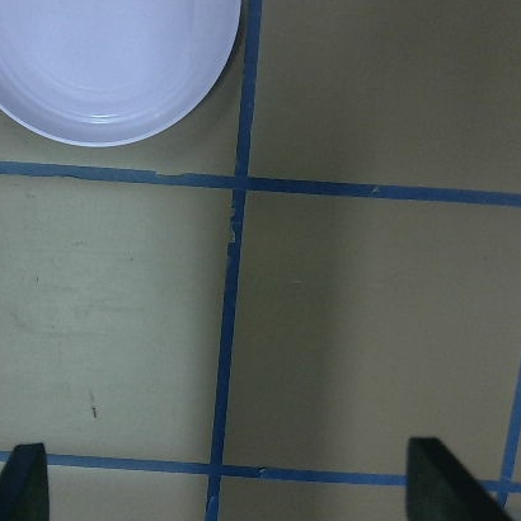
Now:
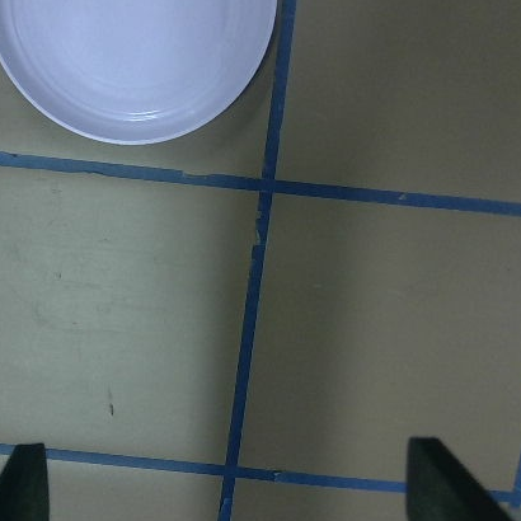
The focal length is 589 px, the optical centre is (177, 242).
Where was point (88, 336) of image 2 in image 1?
[68, 339]
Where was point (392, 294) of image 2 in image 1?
[369, 287]
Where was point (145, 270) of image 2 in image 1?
[122, 271]
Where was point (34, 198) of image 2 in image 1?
[9, 204]
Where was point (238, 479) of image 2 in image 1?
[223, 477]
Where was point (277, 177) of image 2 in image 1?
[250, 174]
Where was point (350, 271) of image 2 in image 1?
[326, 265]
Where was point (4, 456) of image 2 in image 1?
out of view
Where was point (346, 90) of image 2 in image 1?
[314, 86]
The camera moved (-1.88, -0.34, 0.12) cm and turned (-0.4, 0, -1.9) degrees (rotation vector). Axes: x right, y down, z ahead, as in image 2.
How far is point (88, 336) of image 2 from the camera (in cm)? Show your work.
In image 1: (68, 339)
Lens distortion: small
Corrected for the turn = (68, 339) rotated by (0.4, 0, 1.9) degrees = (65, 331)
Disparity in x = 65 − 88 = -23 px
Pixels from centre = 65 − 177 = -112 px
Depth = (focal length × move right − pixels from centre × move ahead) ÷ disparity = (589 × (-1.88) − (-112) × 0.12) ÷ (-23) = (-1107.32 − (-13.44)) ÷ (-23) = -1093.88 ÷ (-23) = 47.6 cm
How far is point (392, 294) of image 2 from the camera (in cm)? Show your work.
In image 1: (369, 287)
Lens distortion: small
Corrected for the turn = (369, 287) rotated by (0.4, 0, 1.9) degrees = (367, 289)
Disparity in x = 367 − 392 = -25 px
Pixels from centre = 367 − 177 = 190 px
Depth = (focal length × move right − pixels from centre × move ahead) ÷ disparity = (589 × (-1.88) − 190 × 0.12) ÷ (-25) = (-1107.32 − 22.8) ÷ (-25) = -1130.12 ÷ (-25) = 45.2 cm
